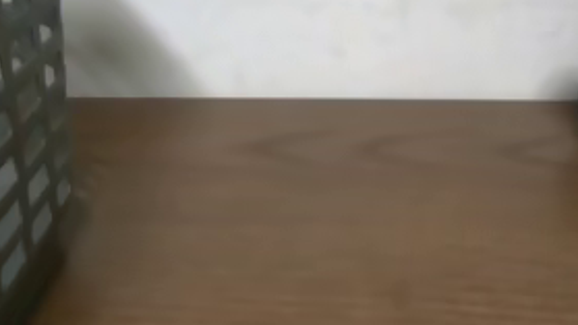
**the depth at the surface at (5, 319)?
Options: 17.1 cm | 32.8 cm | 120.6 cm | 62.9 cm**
32.8 cm

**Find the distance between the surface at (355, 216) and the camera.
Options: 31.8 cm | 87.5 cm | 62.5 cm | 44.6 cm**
44.6 cm

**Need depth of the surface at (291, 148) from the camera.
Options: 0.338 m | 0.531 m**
0.531 m

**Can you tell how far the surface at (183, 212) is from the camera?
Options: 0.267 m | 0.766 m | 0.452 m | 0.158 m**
0.452 m

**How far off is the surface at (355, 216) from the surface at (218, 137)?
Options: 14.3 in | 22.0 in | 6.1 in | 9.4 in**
6.1 in

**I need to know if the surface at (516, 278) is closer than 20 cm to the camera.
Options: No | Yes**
No

